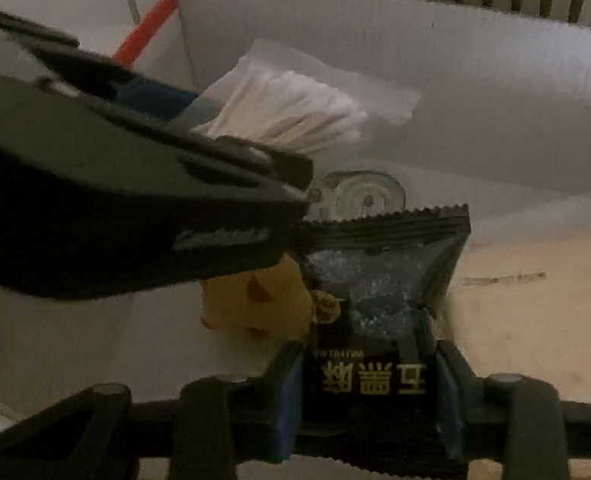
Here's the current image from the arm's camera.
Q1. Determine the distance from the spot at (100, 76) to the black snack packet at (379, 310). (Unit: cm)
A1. 11.4

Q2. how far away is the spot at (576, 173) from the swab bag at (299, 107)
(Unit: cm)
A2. 16.2

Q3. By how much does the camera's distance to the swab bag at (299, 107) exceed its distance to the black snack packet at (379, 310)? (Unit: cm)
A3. 7.1

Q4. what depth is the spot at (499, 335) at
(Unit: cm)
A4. 18.6

